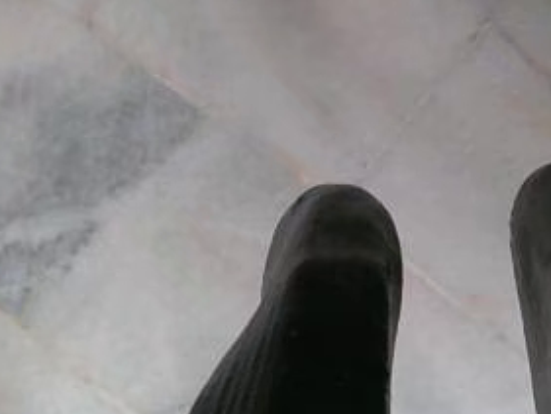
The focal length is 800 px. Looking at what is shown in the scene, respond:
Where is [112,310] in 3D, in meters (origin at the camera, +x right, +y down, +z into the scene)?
(-0.139, 0.090, 0.739)

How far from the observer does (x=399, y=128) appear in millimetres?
648

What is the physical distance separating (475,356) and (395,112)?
211 millimetres

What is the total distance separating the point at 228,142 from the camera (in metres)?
0.691

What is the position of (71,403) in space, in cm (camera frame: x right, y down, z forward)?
(-17.7, 17.4, 76.2)

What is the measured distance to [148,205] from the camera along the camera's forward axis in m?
0.718

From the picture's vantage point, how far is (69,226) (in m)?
0.742

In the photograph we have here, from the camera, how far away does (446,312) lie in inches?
25.65

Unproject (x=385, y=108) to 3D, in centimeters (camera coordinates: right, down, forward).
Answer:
(9.1, -8.1, 64.9)

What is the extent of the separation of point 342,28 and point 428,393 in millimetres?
310

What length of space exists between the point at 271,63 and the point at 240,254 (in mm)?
163

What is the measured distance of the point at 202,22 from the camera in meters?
0.686

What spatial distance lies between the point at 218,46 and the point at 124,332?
0.867ft

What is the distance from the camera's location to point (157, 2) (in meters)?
0.695

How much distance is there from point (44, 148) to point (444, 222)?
357 mm

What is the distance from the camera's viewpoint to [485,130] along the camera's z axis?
62.8cm

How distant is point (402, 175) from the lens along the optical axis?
65.1 centimetres
